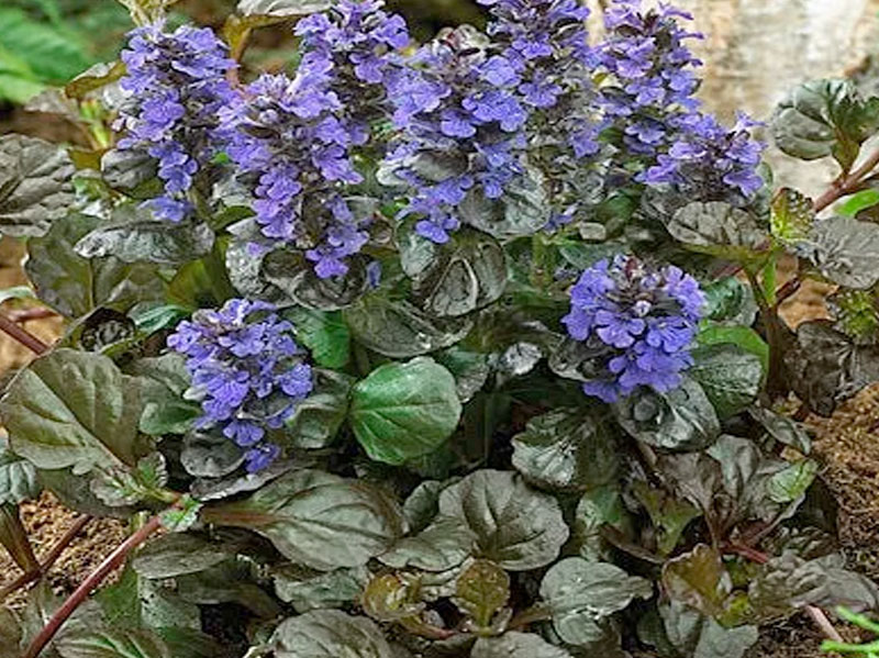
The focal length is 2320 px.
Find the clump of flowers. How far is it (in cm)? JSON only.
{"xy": [456, 129], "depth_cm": 86.8}
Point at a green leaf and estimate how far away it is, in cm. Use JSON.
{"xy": [316, 519], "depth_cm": 88.5}
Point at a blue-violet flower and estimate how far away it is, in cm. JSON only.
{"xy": [243, 374], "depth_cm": 87.6}
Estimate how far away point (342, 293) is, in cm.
90.3
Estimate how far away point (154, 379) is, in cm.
93.5
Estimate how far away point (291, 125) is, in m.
0.86
